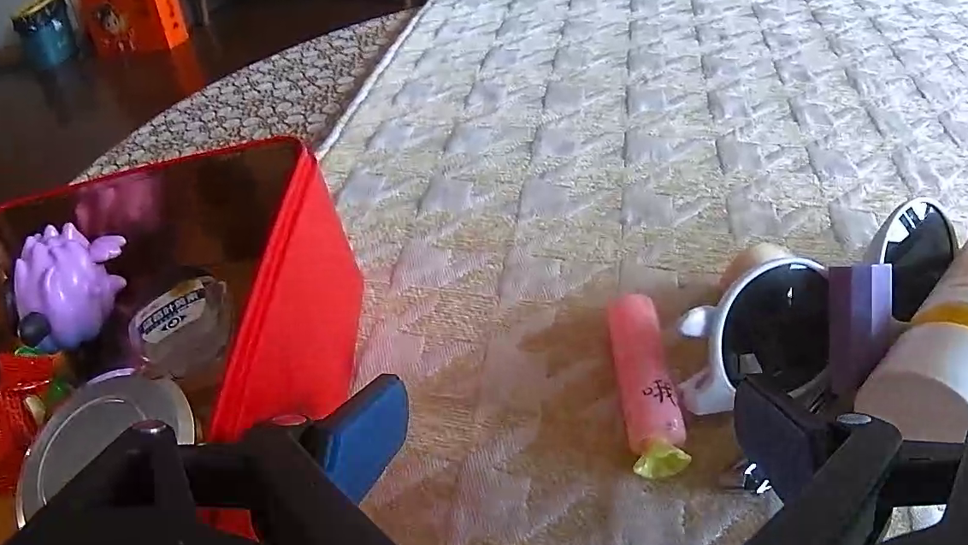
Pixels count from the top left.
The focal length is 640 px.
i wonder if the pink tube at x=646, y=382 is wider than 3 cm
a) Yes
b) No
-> b)
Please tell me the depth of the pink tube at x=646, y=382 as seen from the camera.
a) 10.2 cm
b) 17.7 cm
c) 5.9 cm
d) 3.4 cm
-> b)
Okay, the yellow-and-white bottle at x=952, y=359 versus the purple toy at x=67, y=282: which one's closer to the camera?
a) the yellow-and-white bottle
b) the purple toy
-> a)
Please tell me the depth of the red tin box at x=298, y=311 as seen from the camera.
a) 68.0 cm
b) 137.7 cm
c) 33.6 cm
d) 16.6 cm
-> d)
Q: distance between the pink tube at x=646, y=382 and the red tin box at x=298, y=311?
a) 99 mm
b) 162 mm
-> a)
